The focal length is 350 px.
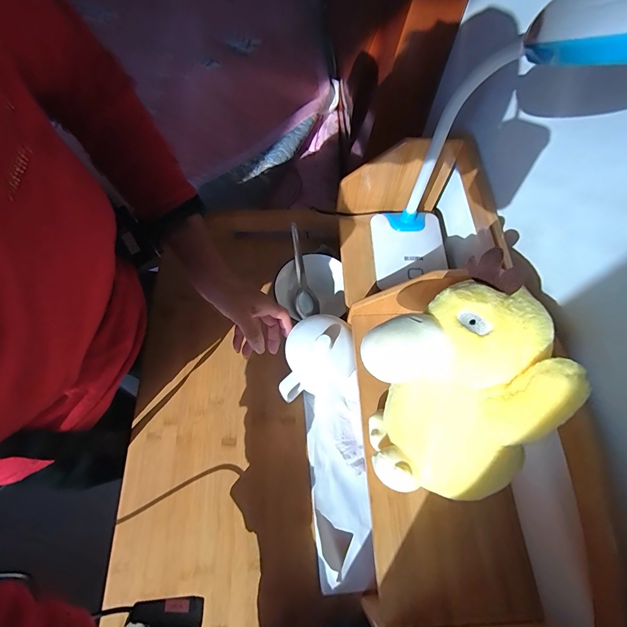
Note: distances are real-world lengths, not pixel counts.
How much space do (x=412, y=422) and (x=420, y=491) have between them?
0.11 meters

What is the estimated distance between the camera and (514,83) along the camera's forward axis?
1.322 feet

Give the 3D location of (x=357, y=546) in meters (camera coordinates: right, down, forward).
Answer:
(0.058, 0.306, 0.459)

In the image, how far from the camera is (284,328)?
1.565 feet

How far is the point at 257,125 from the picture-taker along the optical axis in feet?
3.43

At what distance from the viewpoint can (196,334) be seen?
612 millimetres

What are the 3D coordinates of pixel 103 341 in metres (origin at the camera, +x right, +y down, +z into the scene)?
(-0.219, 0.029, 0.366)

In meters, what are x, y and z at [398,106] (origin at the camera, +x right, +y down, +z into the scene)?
(0.213, -0.519, 0.878)

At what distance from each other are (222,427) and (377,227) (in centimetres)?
38.9

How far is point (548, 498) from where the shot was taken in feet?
1.17

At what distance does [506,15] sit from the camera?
403 mm

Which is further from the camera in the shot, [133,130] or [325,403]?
[325,403]

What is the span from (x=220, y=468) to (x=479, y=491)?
0.34 meters

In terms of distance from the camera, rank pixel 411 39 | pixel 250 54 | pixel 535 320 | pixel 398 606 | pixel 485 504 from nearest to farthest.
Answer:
pixel 535 320 < pixel 398 606 < pixel 485 504 < pixel 411 39 < pixel 250 54

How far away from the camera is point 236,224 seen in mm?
638

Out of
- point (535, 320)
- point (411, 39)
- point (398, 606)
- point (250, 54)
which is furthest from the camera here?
point (250, 54)

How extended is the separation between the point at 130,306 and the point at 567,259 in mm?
459

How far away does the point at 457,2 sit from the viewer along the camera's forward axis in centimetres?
50.6

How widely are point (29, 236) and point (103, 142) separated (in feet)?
0.59

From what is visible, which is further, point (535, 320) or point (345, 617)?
point (345, 617)

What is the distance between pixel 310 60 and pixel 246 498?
1.22 metres

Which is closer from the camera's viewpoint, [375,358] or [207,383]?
[375,358]

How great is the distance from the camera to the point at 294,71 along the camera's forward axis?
108.1 cm
